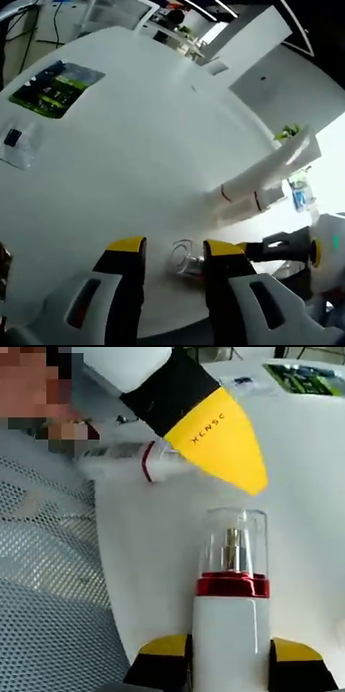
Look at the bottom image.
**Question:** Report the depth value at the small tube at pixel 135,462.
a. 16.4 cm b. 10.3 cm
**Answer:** a

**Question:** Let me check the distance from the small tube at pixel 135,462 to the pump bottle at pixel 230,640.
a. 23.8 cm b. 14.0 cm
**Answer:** b

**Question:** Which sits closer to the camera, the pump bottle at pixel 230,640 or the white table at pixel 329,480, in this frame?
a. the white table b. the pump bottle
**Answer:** b

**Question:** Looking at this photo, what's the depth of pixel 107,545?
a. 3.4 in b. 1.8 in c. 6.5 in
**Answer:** c

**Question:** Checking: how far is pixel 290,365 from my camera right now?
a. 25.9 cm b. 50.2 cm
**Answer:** a

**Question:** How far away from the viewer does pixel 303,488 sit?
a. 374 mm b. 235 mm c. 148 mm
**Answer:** c

